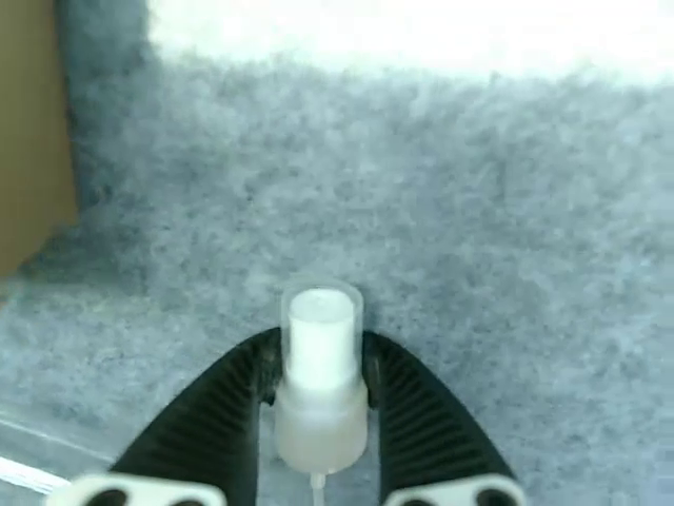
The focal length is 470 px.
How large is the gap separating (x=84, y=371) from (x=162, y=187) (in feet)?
0.20

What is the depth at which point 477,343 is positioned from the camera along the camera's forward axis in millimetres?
120

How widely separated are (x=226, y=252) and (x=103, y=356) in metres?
0.05

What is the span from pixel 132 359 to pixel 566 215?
0.11 metres

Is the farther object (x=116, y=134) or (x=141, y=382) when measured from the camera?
(x=141, y=382)

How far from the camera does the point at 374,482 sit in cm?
14.8

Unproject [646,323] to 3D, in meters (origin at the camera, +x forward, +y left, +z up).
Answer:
(0.115, -0.072, -0.017)

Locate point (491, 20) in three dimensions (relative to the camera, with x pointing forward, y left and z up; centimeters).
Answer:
(8.6, -2.6, 4.2)

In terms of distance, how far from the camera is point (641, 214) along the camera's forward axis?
10.2 cm

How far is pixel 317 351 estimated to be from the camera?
103mm

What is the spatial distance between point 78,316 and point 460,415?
0.10m

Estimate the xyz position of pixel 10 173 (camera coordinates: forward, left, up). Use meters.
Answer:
(0.081, 0.058, 0.014)

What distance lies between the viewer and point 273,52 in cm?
9.0

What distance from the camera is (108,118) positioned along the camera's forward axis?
0.10 m

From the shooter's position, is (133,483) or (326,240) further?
(326,240)

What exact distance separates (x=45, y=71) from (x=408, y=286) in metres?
0.09

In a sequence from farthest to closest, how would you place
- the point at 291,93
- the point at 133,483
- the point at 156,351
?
the point at 156,351, the point at 291,93, the point at 133,483

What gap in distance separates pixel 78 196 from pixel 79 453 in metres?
0.09

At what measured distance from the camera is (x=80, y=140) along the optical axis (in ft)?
0.33

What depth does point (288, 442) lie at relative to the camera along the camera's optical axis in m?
0.11

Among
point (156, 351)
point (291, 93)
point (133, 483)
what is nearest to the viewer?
point (133, 483)

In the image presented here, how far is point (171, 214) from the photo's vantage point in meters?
0.11
